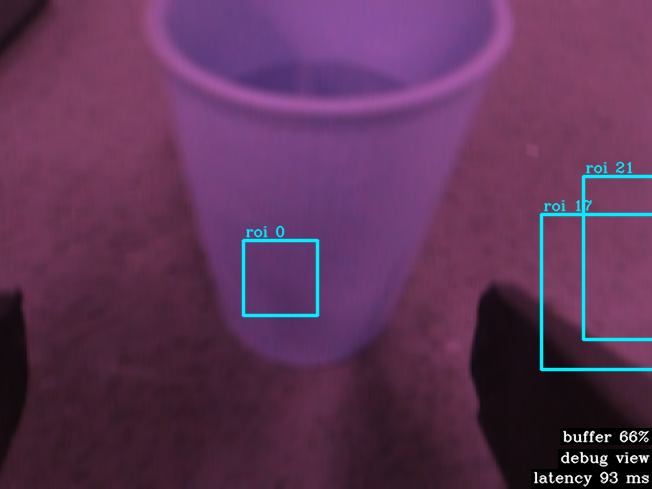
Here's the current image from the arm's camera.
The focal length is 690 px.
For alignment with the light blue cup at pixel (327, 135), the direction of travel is right.
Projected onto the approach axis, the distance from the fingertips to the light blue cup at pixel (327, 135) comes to 3cm.
